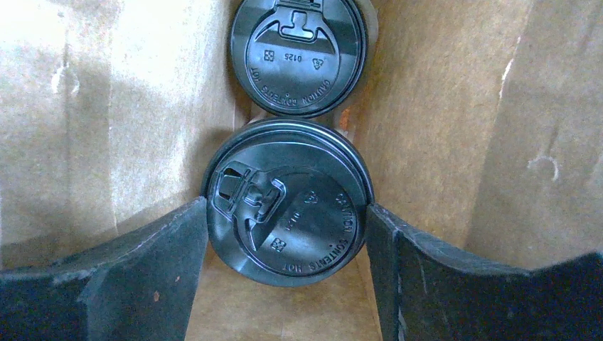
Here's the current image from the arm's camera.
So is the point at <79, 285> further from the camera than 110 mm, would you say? No.
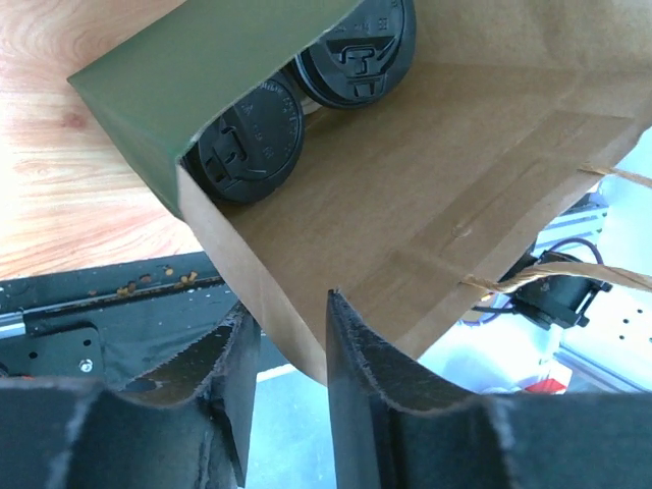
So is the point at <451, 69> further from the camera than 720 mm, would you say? No.
